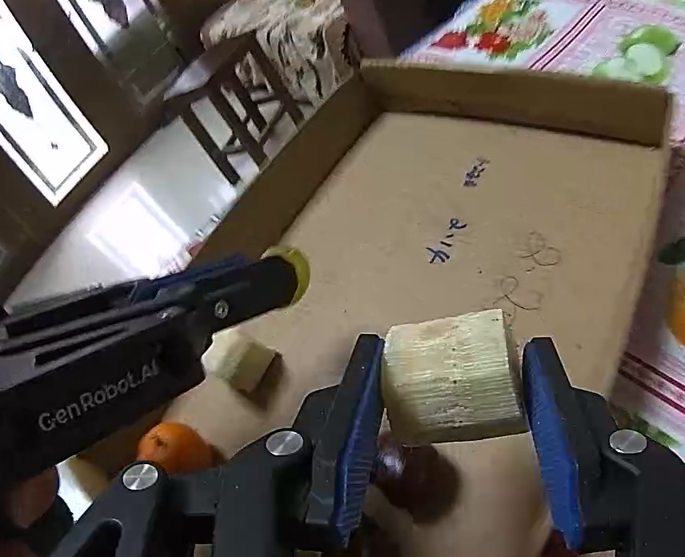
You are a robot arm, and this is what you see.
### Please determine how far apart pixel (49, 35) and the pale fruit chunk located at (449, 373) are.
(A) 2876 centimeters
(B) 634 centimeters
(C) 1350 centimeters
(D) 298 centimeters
D

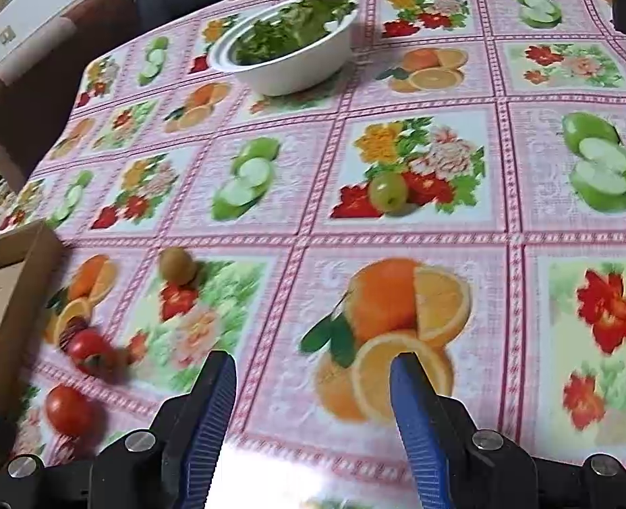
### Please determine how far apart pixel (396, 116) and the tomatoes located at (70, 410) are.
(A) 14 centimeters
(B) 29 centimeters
B

